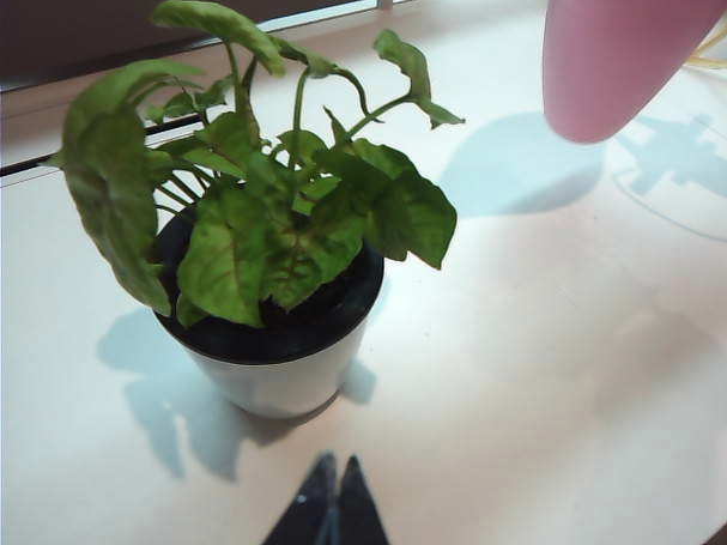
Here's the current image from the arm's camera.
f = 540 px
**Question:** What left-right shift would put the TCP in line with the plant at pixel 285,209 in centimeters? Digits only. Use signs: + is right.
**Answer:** -3.8

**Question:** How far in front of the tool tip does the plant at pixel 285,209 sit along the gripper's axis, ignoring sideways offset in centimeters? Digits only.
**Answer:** 14.8

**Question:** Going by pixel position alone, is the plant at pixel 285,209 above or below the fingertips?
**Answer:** above

